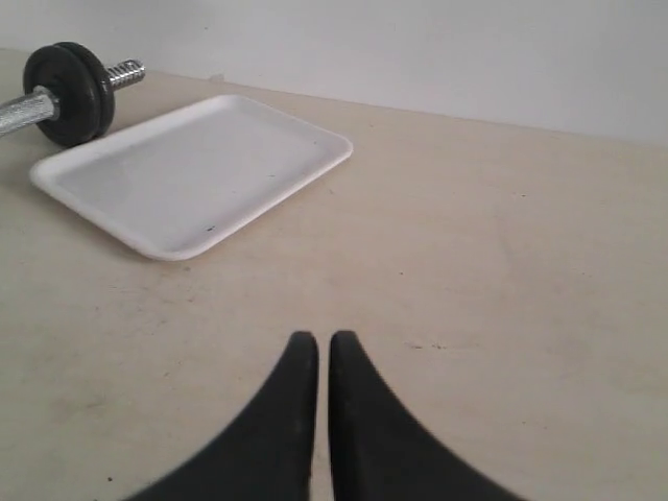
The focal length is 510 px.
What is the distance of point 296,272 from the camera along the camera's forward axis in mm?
397

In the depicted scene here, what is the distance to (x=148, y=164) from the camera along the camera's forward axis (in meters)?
0.508

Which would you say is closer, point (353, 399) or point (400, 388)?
point (353, 399)

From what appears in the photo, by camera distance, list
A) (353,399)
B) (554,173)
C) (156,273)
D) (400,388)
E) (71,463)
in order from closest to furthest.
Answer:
1. (353,399)
2. (71,463)
3. (400,388)
4. (156,273)
5. (554,173)

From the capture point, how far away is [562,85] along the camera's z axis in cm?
62.6

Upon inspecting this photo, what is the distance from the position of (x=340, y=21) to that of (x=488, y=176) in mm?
258

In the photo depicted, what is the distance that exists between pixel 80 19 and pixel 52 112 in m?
0.248

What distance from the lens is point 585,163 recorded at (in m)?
0.590

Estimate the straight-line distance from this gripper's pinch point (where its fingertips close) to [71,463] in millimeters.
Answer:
214

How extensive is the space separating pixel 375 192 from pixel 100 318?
270 millimetres

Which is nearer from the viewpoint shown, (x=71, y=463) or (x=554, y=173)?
(x=71, y=463)

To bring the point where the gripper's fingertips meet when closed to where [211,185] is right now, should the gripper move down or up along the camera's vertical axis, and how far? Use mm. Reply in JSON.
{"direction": "up", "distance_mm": 73}

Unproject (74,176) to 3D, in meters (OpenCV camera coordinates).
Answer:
(-0.239, -0.048, 0.481)

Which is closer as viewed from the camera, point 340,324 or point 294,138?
point 340,324

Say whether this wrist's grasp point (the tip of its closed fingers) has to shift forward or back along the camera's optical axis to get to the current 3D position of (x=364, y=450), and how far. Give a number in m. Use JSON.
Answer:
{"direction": "back", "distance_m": 0.050}

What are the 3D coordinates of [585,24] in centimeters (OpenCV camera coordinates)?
(28.2, -22.8, 57.9)

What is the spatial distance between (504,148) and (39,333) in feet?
1.652

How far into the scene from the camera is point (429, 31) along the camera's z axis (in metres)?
0.609

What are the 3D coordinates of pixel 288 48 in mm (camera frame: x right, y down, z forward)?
(-54, -226, 647)

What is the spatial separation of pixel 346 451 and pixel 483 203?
455 millimetres

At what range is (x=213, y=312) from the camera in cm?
35.7

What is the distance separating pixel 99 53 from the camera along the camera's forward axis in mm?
688

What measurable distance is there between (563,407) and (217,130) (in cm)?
43.6

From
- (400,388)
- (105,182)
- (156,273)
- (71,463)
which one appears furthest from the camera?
(105,182)

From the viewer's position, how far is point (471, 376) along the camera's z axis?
0.330 meters

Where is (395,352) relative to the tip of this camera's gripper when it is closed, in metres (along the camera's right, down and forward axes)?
(0.042, 0.050, 0.220)

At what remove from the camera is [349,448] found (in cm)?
7.4
